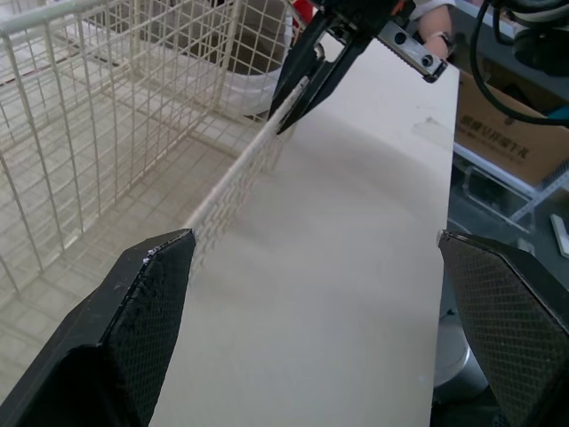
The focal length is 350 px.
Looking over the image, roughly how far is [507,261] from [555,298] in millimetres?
12

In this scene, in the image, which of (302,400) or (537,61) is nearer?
(302,400)

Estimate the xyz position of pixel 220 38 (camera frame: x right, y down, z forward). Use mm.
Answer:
(-51, -134, 268)

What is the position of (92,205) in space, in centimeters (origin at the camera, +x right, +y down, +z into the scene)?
(-13.1, -0.5, 23.5)

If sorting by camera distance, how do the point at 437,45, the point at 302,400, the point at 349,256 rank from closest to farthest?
the point at 302,400 → the point at 349,256 → the point at 437,45

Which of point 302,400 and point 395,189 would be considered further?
point 395,189

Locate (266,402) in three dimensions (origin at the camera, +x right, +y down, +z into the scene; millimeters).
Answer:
(-11, 105, 191)

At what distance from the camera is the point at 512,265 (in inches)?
2.78

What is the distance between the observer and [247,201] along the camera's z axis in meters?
0.279

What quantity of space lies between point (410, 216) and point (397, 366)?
149 millimetres

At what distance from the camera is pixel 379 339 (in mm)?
240

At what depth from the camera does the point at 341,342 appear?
0.229m

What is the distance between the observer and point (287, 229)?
0.900ft

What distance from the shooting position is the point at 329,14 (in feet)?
0.680

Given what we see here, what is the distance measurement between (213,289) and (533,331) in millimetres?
187

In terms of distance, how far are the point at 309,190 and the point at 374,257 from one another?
0.262 ft

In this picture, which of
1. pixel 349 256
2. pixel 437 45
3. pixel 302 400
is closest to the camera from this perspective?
pixel 302 400

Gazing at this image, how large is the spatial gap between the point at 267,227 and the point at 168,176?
8.6cm

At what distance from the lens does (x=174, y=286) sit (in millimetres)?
82

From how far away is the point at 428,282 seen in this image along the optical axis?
28.9 centimetres

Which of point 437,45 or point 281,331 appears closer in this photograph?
point 281,331

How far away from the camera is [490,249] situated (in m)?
0.078

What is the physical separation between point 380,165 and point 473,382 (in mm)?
256
